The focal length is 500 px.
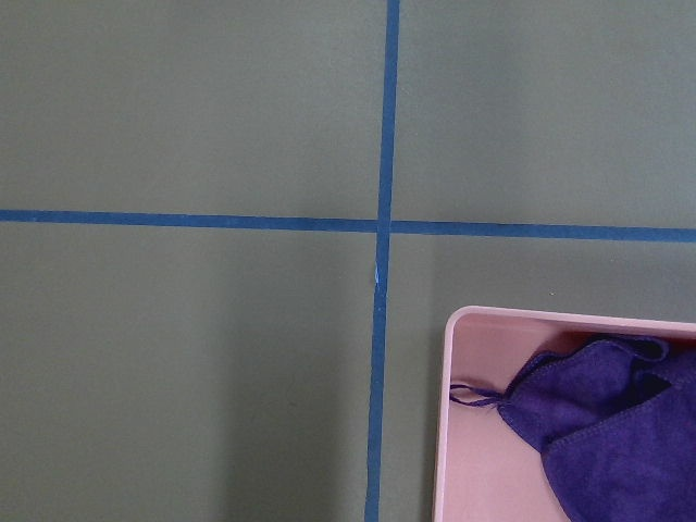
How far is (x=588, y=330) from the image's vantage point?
35.5cm

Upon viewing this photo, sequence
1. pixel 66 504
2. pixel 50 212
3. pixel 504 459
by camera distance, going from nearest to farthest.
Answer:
pixel 504 459
pixel 66 504
pixel 50 212

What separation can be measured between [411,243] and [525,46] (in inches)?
7.17

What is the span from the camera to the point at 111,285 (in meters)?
0.408

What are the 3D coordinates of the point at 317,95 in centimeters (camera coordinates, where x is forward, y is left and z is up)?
(41.0, 2.6, 13.4)

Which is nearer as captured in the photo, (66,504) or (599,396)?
(599,396)

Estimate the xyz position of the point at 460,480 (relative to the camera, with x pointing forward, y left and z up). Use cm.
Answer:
(36.8, -8.1, -16.2)

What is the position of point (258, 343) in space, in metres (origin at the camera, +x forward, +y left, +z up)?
(0.393, 0.071, -0.066)

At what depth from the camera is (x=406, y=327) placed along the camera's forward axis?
385 millimetres

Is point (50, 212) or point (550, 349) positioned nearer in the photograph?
point (550, 349)

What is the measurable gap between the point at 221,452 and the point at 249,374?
0.063 metres

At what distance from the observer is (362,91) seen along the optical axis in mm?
408

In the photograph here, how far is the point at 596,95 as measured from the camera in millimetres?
391

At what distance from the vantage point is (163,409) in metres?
0.394

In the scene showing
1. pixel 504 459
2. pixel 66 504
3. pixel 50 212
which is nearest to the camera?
pixel 504 459

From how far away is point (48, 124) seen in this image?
42.8cm

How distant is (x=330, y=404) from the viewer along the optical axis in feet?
1.260

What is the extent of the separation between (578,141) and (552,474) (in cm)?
24.7

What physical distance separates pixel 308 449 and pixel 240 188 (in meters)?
0.211

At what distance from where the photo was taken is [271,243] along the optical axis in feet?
1.315

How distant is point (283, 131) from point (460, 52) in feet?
0.511

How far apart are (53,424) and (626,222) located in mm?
473
